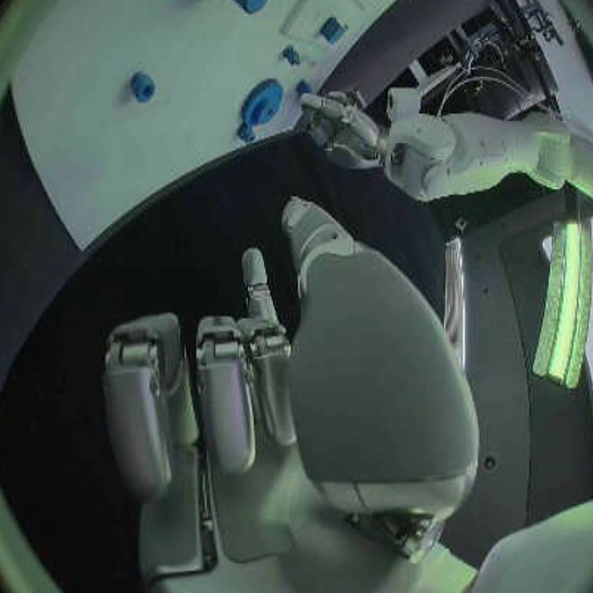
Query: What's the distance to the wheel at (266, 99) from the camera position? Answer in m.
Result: approx. 0.202 metres
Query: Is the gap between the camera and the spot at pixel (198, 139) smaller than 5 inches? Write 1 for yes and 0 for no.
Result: 0
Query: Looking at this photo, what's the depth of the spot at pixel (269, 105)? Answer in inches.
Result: approx. 8.3 inches
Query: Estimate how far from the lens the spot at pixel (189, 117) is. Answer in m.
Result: approx. 0.154 metres
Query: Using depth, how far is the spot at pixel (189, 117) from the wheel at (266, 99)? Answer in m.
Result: approx. 0.100 metres
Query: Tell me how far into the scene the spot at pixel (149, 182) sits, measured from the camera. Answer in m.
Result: approx. 0.178 metres
